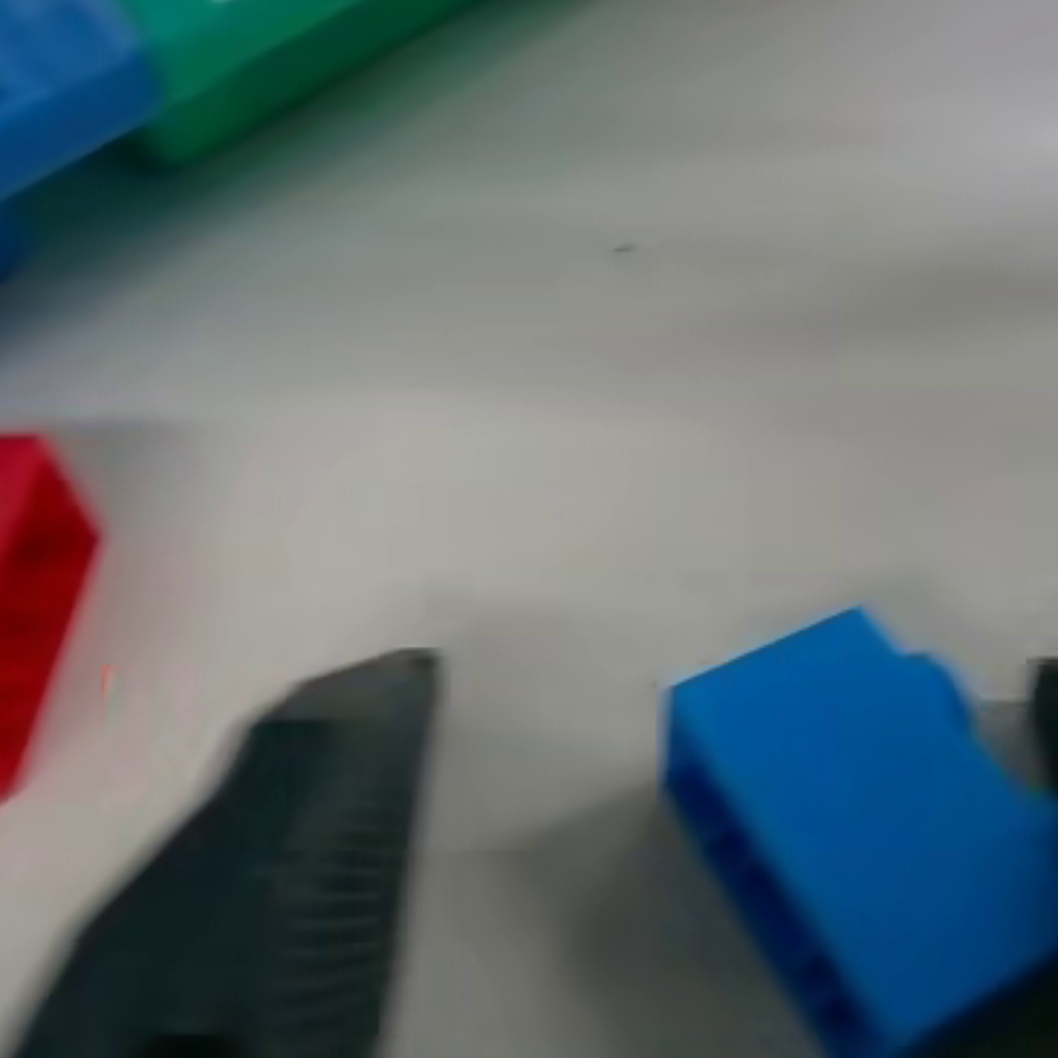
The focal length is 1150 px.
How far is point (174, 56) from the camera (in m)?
0.139
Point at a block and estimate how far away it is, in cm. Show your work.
Location: (874, 836)
Edge pixels: (765, 648), (989, 999)
Size in the image = √((989 − 765)² + (999 − 648)²) = 416 px
Actual size ≈ 3.4 cm
Depth = focal length × actual size / size in the image = 1150 × 3.4 / 416 = 9.4 cm
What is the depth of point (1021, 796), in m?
0.089
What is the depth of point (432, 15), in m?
0.194
